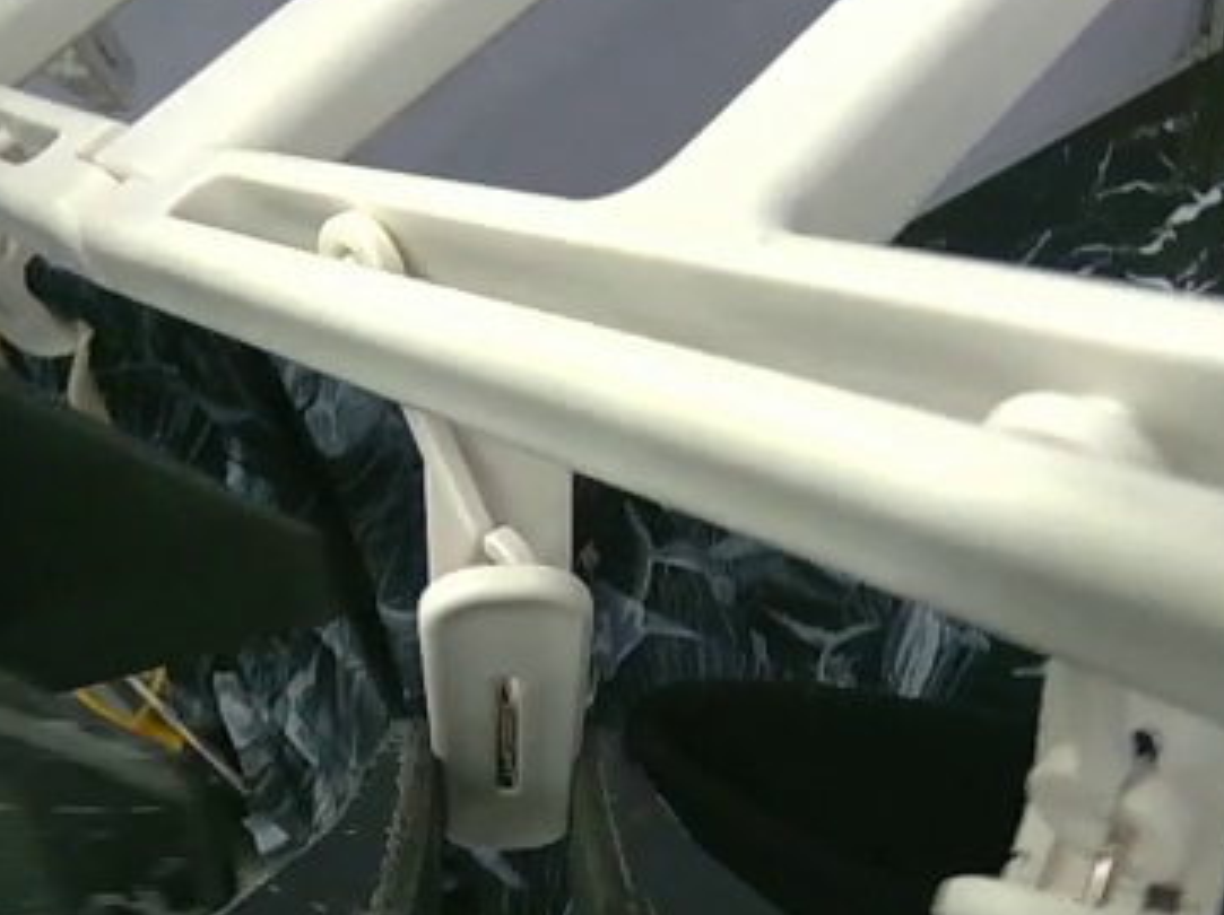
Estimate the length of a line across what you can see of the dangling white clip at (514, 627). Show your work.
Physical size: about 1.6 cm
Endpoints: (418, 632), (591, 624)
Apparent size = sqrt((591 - 418)^2 + (632 - 624)^2) = 173 px
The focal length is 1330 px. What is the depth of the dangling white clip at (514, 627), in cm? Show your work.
Distance = focal length * physical size / apparent size = 1330 * 1.6 / 173 = 12.3 cm
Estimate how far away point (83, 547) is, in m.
0.173
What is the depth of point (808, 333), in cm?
9.1
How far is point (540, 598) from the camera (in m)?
0.117
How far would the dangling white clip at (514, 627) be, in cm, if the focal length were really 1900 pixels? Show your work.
Distance = focal length * physical size / apparent size = 1900 * 1.6 / 173 = 17.6 cm
